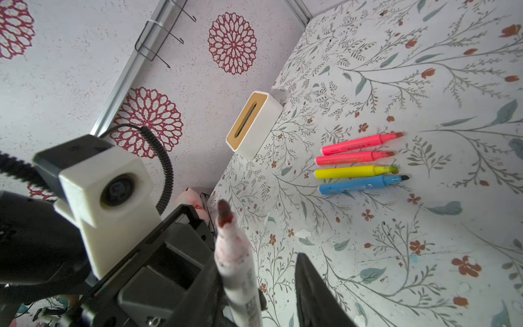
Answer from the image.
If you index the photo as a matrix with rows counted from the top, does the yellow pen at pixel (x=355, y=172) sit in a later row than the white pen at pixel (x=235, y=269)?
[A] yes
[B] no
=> B
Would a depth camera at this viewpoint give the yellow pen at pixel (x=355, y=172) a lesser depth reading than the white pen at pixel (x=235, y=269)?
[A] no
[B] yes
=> A
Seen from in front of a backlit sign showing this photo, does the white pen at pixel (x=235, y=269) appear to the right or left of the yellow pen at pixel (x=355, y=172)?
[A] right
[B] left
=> B
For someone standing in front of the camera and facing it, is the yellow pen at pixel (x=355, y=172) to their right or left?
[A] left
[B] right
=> A
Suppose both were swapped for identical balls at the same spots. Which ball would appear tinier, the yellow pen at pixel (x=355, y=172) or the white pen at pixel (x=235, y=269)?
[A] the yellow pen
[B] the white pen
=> A
